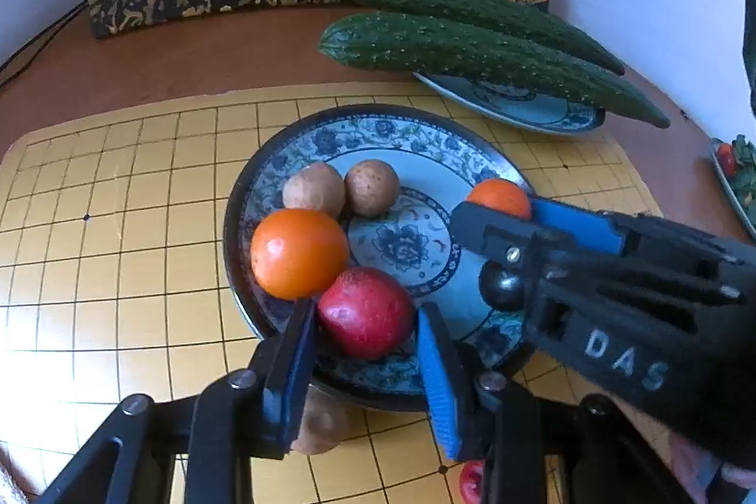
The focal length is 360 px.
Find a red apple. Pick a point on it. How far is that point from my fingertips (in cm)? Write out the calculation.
Where the fingertips would meet: at (362, 311), depth: about 13.1 cm
Red apple: at (364, 311), depth: about 10.9 cm
Ahead = object depth - fingertip depth = 10.9 - 13.1 = -2.2 cm
Right of the fingertips: about 0.1 cm
Down from the fingertips: about -0.6 cm
Total distance = sqrt(ahead^2 + right^2 + down^2) = sqrt((-2.2)^2 + 0.1^2 + (-0.6)^2) = 2.3 cm
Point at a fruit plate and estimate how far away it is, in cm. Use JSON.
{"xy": [379, 131], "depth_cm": 19.0}
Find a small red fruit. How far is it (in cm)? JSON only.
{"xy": [471, 487], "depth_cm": 9.4}
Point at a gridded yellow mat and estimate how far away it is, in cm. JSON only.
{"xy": [130, 194], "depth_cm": 15.5}
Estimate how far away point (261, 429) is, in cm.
6.7
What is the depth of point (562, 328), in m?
0.07
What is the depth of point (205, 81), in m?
0.21
